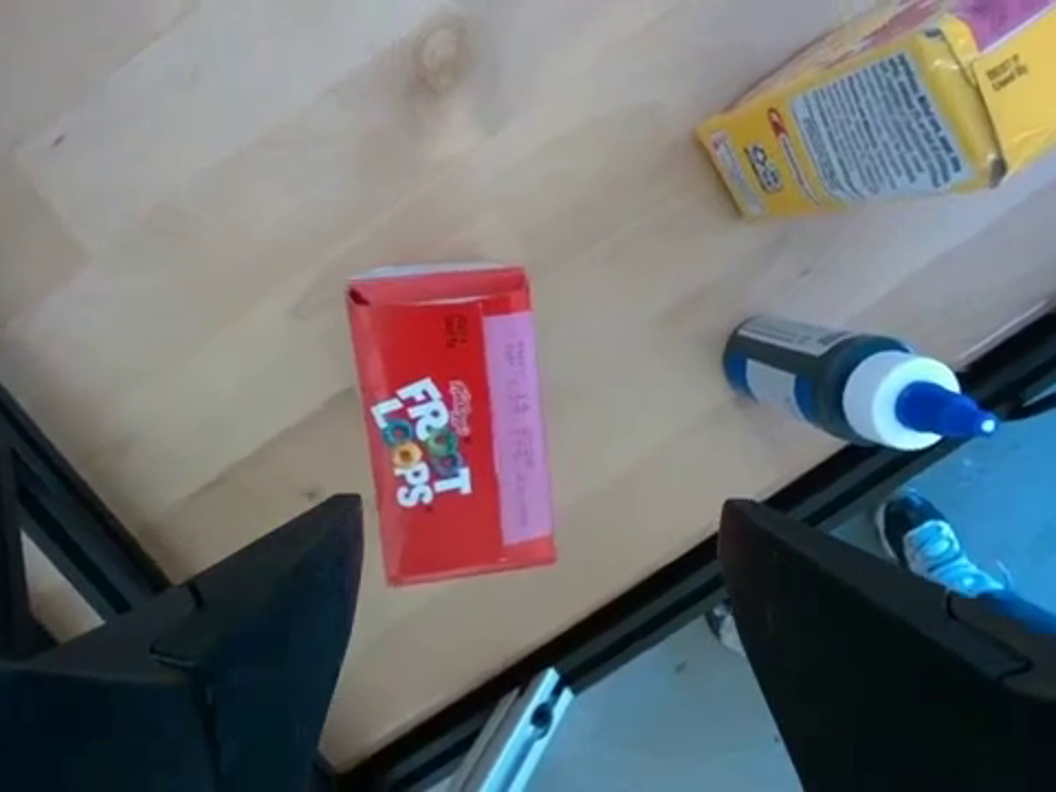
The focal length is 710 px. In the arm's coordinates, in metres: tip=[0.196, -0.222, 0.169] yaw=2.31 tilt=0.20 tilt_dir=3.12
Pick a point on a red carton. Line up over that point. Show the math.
Red carton: pixel (449, 425)
Spot straight below the gripper: (485, 438)
Gap right in the picture ≈ -0.009 m
Gap up in the picture ≈ 0.004 m
Picture right, in the arm's axes = (cos(yaw), sin(yaw)) = (cos(2.31), sin(2.31)) = (-0.674, 0.739)
Picture up, in the arm's axes = (-sin(yaw), cos(yaw)) = (-0.739, -0.674)
Move = gap right × picture right + gap up × picture up = -0.009 × (-0.674, 0.739) + 0.004 × (-0.739, -0.674) = (0.003, -0.009) m
Goal = tip + move = (0.196, -0.222) + (0.003, -0.009) = (0.199, -0.231) m
Length of the move = √(0.003² + (-0.009)²) = 0.009 m
Lined up before moving (within 0.02 m)? 0.009 < 0.02, so yes
